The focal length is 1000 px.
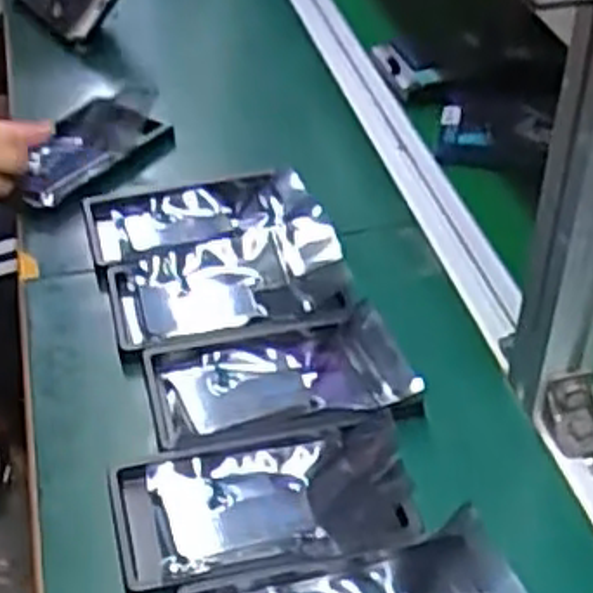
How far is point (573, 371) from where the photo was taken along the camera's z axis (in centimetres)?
58.8

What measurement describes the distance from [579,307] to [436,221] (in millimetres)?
334

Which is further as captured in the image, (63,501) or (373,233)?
(373,233)

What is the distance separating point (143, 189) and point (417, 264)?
9.39 inches

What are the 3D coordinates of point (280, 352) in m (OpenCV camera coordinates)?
(-0.011, 0.037, 0.648)

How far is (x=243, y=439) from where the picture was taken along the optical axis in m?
0.584

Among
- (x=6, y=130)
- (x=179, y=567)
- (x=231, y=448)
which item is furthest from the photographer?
(x=6, y=130)

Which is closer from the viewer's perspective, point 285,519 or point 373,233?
point 285,519

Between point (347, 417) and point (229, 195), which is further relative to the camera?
point (229, 195)

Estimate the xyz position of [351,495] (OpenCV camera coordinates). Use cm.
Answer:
(2.9, 10.6, 52.7)

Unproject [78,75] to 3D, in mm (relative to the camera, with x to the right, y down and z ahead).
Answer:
(-215, -216, 1009)

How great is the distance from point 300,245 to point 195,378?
0.141 meters

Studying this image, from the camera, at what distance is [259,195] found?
2.519ft

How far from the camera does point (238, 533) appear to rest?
53.3 centimetres

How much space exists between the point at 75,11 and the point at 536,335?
66.7 cm

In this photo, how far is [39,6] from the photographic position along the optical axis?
3.511 feet

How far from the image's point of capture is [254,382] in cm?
63.2

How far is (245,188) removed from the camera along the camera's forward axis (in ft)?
2.591

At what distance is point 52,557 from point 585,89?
35.9 centimetres

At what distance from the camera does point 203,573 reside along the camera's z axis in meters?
0.505

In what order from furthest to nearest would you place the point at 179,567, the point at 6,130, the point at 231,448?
the point at 6,130, the point at 231,448, the point at 179,567

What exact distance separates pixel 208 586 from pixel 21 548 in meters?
0.905

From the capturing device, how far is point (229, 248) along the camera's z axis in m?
0.720
